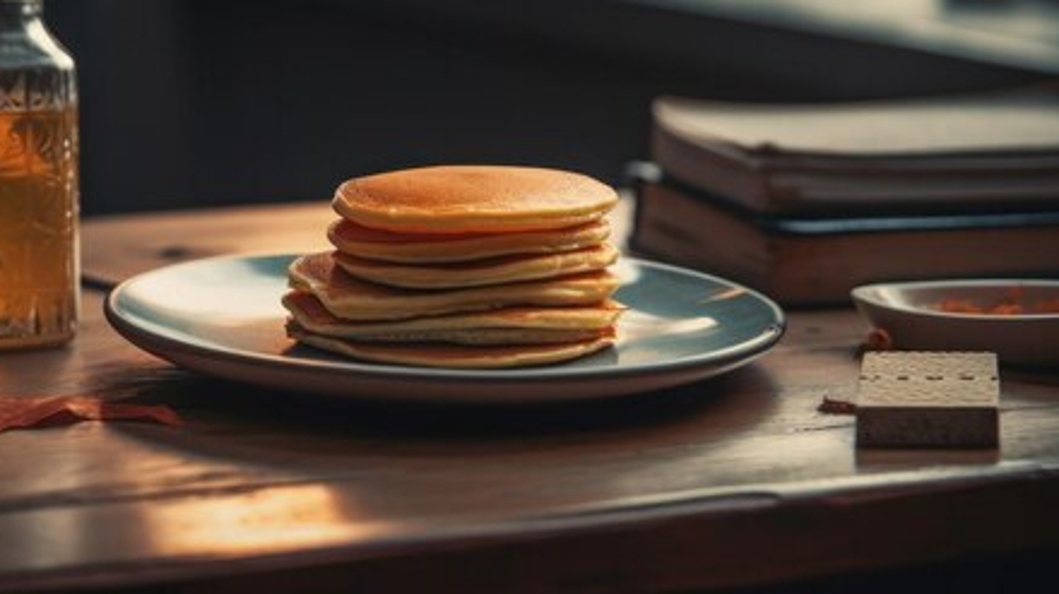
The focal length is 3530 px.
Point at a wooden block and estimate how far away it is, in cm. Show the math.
Location: (927, 400)
Edge pixels: (858, 400), (997, 400)
Size in the image = 997 - 858 = 139 px
True size ≈ 5.0 cm
Depth = focal length · true size / size in the image = 3530 · 5.0 / 139 = 127.0 cm
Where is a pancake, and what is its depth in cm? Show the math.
Location: (463, 323)
Edge pixels: (294, 321), (614, 325)
Size in the image = √((614 - 294)² + (325 - 321)²) = 320 px
True size ≈ 11.6 cm
Depth = focal length · true size / size in the image = 3530 · 11.6 / 320 = 128.0 cm
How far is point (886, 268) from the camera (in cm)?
151.7
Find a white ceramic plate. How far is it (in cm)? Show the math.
Location: (258, 342)
Edge pixels: (109, 318), (773, 342)
Size in the image = √((773 - 109)² + (342 - 318)²) = 664 px
True size ≈ 25.4 cm
Depth = focal length · true size / size in the image = 3530 · 25.4 / 664 = 135.0 cm
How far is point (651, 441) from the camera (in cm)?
126.5
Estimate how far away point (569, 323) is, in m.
1.290
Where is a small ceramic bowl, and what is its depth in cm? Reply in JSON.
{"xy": [1033, 325], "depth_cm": 137.0}
